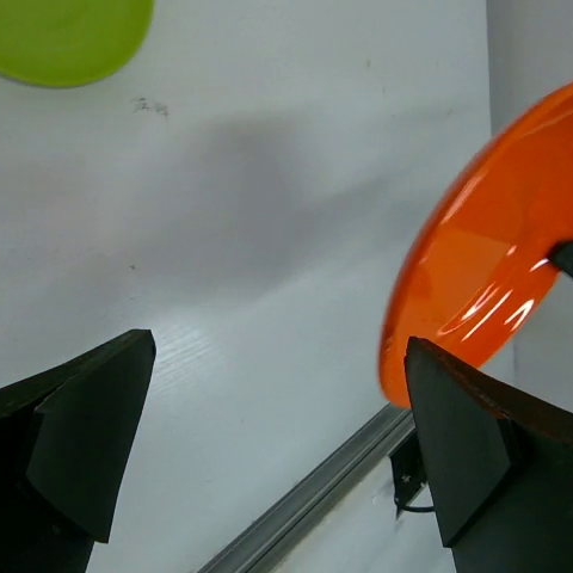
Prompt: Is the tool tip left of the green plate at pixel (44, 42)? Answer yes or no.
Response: no

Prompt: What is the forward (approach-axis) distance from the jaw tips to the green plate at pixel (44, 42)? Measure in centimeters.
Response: approximately 20.4 centimeters

